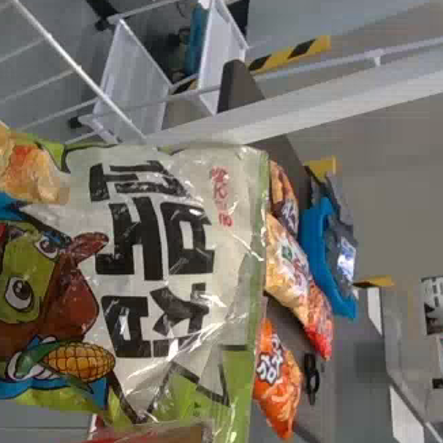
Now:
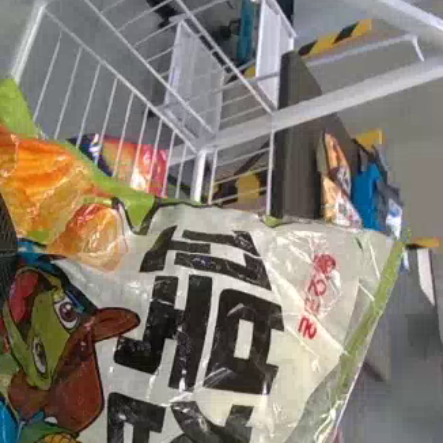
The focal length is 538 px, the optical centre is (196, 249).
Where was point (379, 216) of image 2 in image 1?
[330, 257]
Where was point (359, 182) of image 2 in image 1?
[308, 218]
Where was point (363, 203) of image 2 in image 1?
[311, 242]
